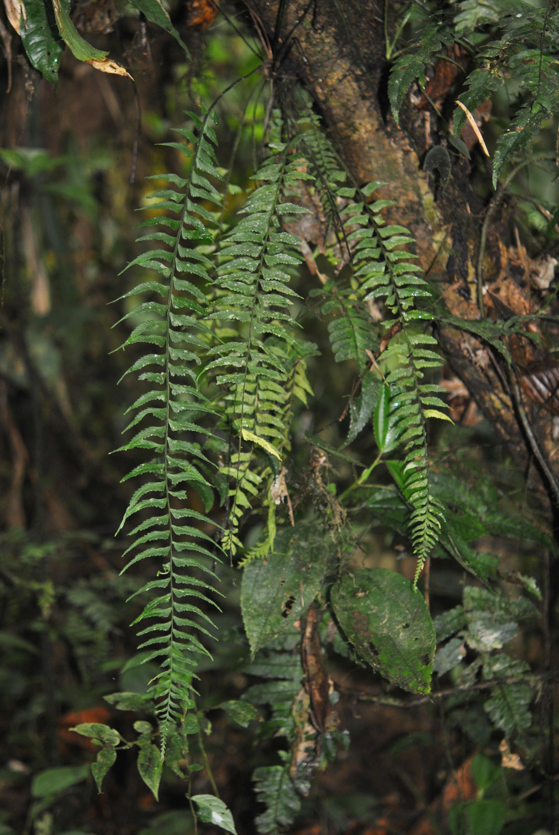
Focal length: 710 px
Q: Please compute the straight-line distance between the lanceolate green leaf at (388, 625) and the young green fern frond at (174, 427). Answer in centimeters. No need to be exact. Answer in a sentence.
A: A straight line from the lanceolate green leaf at (388, 625) to the young green fern frond at (174, 427) would be 22 cm long.
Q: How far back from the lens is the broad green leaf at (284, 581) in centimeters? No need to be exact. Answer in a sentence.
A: Seen from the camera, the broad green leaf at (284, 581) lies at a depth of 55 cm.
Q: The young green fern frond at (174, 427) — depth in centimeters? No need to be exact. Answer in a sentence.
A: The distance between the lens and the young green fern frond at (174, 427) is 47 cm.
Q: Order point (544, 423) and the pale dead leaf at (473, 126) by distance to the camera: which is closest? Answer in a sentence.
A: Depth-wise, of point (544, 423) and the pale dead leaf at (473, 126), the nearer is the pale dead leaf at (473, 126).
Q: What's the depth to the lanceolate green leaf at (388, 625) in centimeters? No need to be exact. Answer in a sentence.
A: The lanceolate green leaf at (388, 625) appears at a camera distance of 53 cm.
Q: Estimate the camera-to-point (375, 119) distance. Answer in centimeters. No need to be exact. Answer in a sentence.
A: Seen from the camera, point (375, 119) lies at a depth of 55 cm.
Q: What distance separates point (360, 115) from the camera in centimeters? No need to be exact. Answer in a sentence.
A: Point (360, 115) sits 55 cm from the camera.
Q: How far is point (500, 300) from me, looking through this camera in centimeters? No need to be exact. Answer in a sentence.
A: Along the camera's viewing axis, point (500, 300) is 59 cm out.
